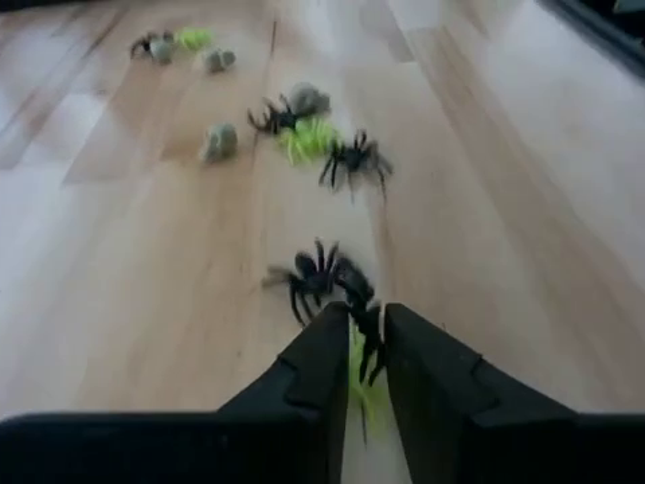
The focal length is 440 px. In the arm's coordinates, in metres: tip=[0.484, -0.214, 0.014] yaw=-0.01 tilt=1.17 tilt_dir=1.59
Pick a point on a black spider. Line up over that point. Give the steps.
Black spider: pixel (323, 280)
Going straight down, the gripper lands at: (367, 331)
Error right in the image ≈ -0.012 m
Error up in the image ≈ 0.023 m
Image right, in the arm's axes = (cos(yaw), sin(yaw)) = (cos(-0.01), sin(-0.01)) = (1.000, -0.010)
Image up, in the arm's axes = (-sin(yaw), cos(yaw)) = (0.010, 1.000)
Move = error right · image right + error up · image up = -0.012 · (1.000, -0.010) + 0.023 · (0.010, 1.000) = (-0.012, 0.023) m
New position = tip + move = (0.484, -0.214) + (-0.012, 0.023) = (0.472, -0.191) m
Distance to move = √((-0.012)² + 0.023²) = 0.026 m
Lined up before moving (within 0.02 m)? 0.026 ≥ 0.02, so no
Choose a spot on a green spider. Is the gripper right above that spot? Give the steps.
Green spider: pixel (362, 381)
Going straight down, the gripper lands at: (367, 331)
Error right in the image ≈ -0.002 m
Error up in the image ≈ -0.011 m
Image right, in the arm's axes = (cos(yaw), sin(yaw)) = (cos(-0.01), sin(-0.01)) = (1.000, -0.010)
Image up, in the arm's axes = (-sin(yaw), cos(yaw)) = (0.010, 1.000)
Move = error right · image right + error up · image up = -0.002 · (1.000, -0.010) + (-0.011) · (0.010, 1.000) = (-0.002, -0.011) m
New position = tip + move = (0.484, -0.214) + (-0.002, -0.011) = (0.482, -0.225) m
Distance to move = √((-0.002)² + (-0.011)²) = 0.011 m
Lined up (within 0.02 m)? 0.011 < 0.02, so yes
